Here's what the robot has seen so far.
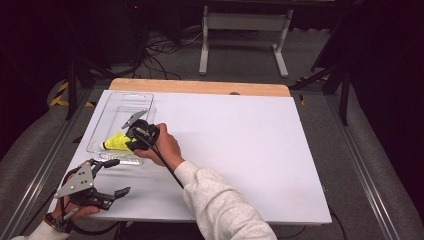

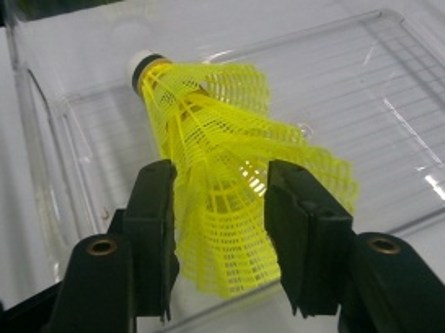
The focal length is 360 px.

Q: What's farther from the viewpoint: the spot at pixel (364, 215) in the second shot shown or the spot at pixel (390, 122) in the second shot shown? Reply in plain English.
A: I'd go with the spot at pixel (390, 122) in the second shot shown.
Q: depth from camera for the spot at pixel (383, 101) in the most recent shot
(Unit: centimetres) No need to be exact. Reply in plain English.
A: About 23 centimetres.
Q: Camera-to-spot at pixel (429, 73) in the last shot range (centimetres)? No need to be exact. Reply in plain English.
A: Roughly 25 centimetres from the viewpoint.
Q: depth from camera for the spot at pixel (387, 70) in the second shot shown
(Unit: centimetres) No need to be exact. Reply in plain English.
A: Roughly 25 centimetres from the viewpoint.
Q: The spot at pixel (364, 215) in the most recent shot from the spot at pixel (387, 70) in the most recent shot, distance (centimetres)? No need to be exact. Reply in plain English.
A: roughly 11 centimetres
